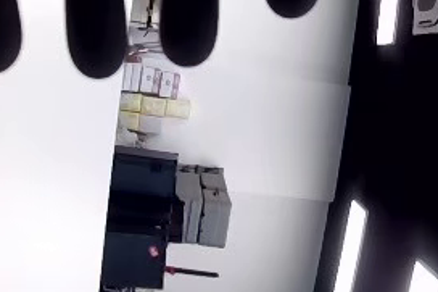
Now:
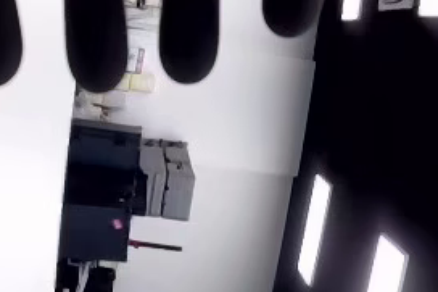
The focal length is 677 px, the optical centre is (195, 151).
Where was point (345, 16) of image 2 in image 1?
[379, 41]
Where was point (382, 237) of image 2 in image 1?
[418, 263]
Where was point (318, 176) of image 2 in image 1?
[354, 202]
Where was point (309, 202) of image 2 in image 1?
[345, 228]
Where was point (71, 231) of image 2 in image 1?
[110, 259]
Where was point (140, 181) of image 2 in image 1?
[177, 208]
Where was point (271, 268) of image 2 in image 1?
out of view
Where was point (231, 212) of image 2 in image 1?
[267, 238]
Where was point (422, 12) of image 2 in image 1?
out of view
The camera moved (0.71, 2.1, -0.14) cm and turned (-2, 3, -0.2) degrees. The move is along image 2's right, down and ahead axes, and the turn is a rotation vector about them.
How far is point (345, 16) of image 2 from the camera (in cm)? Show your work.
Match in image 1: (379, 41)
Lens distortion: too large to triangulate
Depth ≈ 450.6 cm
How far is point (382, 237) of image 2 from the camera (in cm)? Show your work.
Match in image 1: (418, 263)
Lens distortion: too large to triangulate
Depth ≈ 381.6 cm
